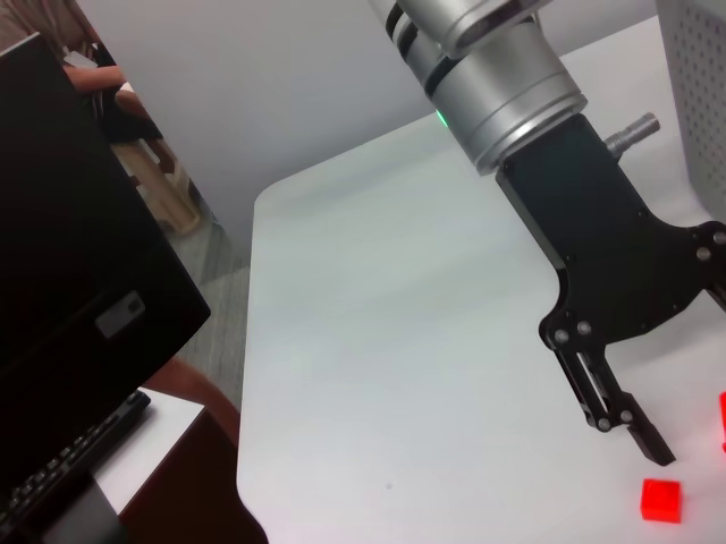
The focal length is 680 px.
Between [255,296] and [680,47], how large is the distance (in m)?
0.358

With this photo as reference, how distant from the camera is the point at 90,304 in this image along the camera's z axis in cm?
68.1

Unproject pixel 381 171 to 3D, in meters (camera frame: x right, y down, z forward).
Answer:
(0.011, -0.099, 0.647)

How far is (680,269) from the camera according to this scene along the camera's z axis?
0.290 metres

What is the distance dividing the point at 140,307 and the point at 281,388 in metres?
0.315

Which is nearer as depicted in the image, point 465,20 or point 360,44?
point 465,20

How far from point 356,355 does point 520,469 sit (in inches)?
5.90

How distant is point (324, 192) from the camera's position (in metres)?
0.662

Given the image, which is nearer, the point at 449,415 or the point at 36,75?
the point at 449,415

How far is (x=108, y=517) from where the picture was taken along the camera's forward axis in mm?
741

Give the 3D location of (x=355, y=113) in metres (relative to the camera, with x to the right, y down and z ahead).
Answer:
(-0.015, -0.171, 0.723)

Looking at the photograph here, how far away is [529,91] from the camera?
0.288 meters

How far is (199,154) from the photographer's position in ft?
2.437

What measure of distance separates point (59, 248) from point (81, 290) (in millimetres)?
50

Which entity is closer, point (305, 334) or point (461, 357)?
point (461, 357)

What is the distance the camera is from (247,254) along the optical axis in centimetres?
82.5

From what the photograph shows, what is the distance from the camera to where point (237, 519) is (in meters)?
0.865

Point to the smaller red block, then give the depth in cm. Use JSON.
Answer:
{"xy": [660, 499], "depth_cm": 30.0}
